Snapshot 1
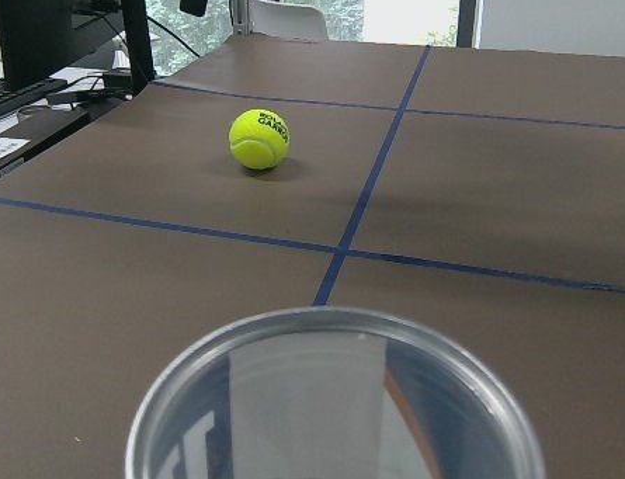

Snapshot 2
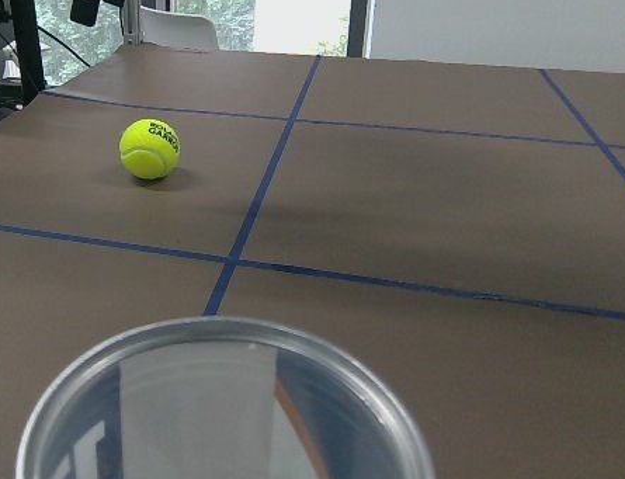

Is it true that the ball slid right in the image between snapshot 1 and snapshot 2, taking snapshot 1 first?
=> no
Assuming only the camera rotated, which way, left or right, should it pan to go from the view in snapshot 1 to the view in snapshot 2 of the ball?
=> right
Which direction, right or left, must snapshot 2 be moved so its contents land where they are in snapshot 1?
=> right
